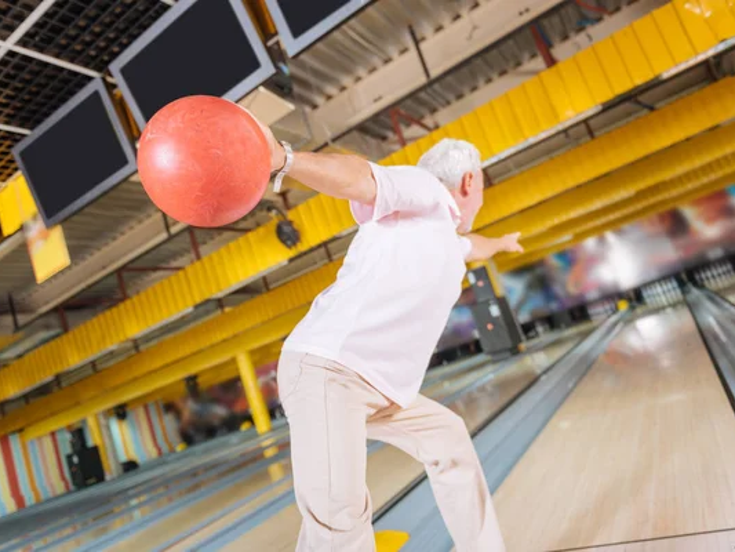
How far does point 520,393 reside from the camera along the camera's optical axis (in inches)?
188

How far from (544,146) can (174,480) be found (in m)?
9.53

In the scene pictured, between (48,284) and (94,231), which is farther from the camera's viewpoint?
(48,284)

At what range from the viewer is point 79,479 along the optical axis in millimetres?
12828

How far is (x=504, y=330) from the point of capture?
33.1 feet

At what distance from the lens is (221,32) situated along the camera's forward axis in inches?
140

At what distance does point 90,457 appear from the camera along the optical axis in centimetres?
1291

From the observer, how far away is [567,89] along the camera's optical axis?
5.43 meters

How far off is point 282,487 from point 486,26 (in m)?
5.17

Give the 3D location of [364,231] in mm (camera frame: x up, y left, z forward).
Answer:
(118, 8, 1317)

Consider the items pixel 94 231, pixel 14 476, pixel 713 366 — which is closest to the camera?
pixel 713 366

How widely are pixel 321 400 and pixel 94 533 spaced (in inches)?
207

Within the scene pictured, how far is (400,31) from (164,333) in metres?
12.5

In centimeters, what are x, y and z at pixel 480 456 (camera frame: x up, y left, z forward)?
(-106, -66, 295)

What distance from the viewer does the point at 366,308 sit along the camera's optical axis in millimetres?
1202

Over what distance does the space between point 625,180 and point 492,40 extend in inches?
222

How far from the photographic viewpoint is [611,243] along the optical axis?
15943 millimetres

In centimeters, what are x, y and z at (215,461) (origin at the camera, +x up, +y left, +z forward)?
(-325, 266, 863)

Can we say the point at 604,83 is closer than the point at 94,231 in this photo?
Yes

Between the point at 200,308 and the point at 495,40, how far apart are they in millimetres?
11233

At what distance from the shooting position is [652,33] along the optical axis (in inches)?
197

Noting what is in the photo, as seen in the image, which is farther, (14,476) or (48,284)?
(14,476)

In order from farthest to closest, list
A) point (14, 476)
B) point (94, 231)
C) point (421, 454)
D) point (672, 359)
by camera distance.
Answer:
point (14, 476) > point (94, 231) > point (672, 359) > point (421, 454)
